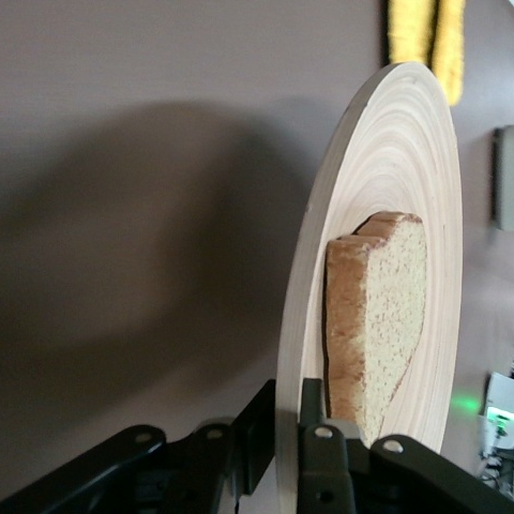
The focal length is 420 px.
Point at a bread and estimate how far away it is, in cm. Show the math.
Position in the image: (382, 311)
Opposite edges: (370, 440), (376, 213)
Size in the image = √((376 − 370)² + (440 − 213)²) = 227 px
Actual size ≈ 11.3 cm
Distance = focal length × actual size ÷ size in the image = 420 × 11.3 ÷ 227 = 20.9 cm
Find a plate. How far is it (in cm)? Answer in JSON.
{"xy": [398, 161], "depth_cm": 24.5}
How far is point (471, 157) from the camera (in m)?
0.784
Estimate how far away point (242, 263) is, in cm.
26.8
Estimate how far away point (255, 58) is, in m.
0.265
